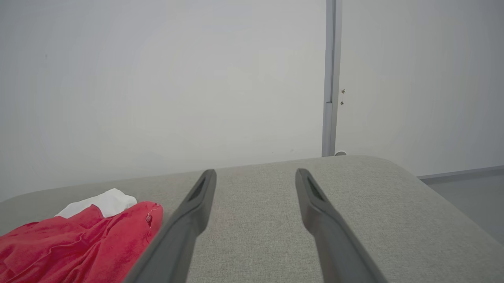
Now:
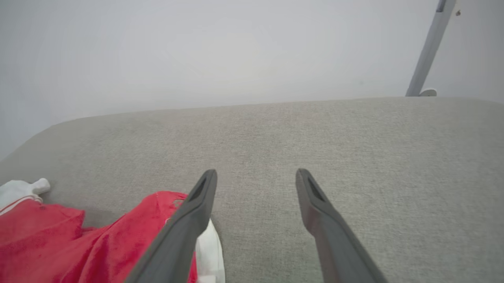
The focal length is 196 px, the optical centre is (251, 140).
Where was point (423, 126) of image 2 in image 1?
[319, 175]
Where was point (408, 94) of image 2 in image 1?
[325, 157]
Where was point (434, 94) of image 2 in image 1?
[344, 154]
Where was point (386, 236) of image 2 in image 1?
[287, 244]
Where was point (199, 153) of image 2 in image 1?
hidden
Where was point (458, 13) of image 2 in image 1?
[342, 103]
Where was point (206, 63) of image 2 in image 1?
[170, 139]
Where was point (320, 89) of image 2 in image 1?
[261, 156]
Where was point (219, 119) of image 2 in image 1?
[178, 182]
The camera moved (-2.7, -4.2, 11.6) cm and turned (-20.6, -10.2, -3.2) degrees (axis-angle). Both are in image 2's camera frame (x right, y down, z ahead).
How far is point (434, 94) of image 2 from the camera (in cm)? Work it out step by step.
In image 1: (344, 154)
Lens distortion: too large to triangulate
Depth by eye ≈ 52.3 cm
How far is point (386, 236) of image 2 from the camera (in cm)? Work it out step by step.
In image 1: (287, 244)
Lens distortion: small
With the camera's turn undone = (287, 244) rotated by (20.6, 10.2, 3.2) degrees = (315, 170)
Parallax in x = 315 − 386 = -71 px
Pixels from centre = 315 − 251 = 64 px
Depth = (focal length × move right − pixels from centre × move ahead) ÷ parallax = (196 × (-2.7) − 64 × 11.6) ÷ (-71) = (-529.2 − 742.4) ÷ (-71) = -1271.6 ÷ (-71) = 17.9 cm
